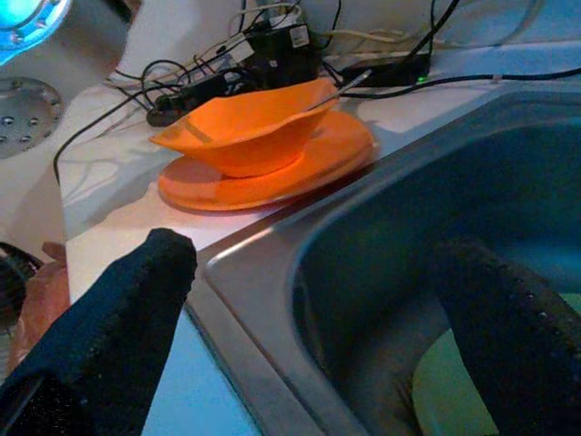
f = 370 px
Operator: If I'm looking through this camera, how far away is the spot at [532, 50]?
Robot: 42.9 centimetres.
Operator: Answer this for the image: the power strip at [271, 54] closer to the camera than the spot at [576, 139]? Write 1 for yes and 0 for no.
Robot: 0
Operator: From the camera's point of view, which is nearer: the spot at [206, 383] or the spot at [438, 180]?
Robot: The spot at [206, 383].
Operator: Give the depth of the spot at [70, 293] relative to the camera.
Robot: 28.5 centimetres.
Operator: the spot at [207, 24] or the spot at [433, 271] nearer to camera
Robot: The spot at [433, 271].
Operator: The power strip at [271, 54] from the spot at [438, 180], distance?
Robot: 49.5 centimetres.
